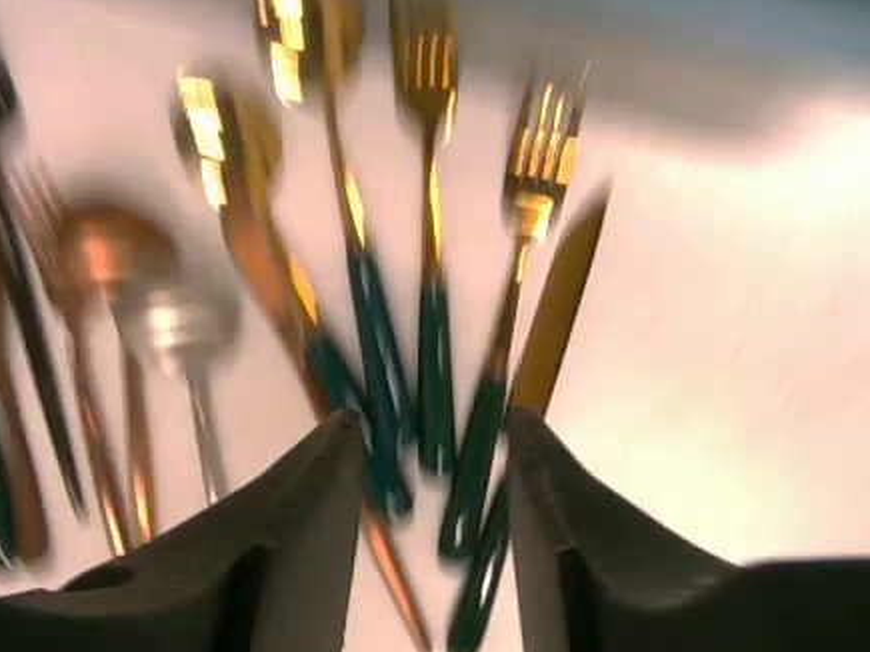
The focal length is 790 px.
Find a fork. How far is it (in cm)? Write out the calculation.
Position in the image: (545, 137)
Edge pixels: (461, 561), (558, 75)
Size in the image = √((558 − 461)² + (561 − 75)²) = 496 px
Actual size ≈ 19.4 cm
Distance = focal length × actual size ÷ size in the image = 790 × 19.4 ÷ 496 = 30.9 cm
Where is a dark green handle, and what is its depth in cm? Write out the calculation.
Position in the image: (465, 511)
Edge pixels: (452, 560), (497, 379)
Size in the image = √((497 − 452)² + (560 − 379)²) = 187 px
Actual size ≈ 7.7 cm
Distance = focal length × actual size ÷ size in the image = 790 × 7.7 ÷ 187 = 32.5 cm
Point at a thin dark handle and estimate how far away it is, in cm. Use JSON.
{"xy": [473, 607], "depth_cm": 32.4}
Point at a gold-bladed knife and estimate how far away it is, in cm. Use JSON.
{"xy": [571, 265], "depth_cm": 30.0}
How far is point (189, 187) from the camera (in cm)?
30.9
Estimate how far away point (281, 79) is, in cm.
29.9
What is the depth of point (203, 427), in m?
0.324
